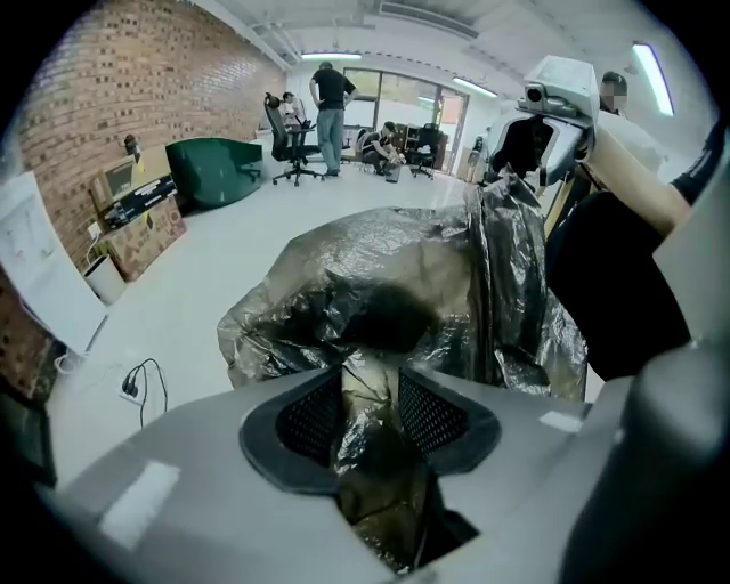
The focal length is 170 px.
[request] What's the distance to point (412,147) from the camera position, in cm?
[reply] 304.1
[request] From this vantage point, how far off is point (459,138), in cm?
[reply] 365.0
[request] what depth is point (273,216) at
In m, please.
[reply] 1.122
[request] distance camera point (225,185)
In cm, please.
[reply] 118.0
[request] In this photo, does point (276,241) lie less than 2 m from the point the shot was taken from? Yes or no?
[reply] yes
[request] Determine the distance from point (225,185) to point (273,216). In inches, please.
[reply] 29.6
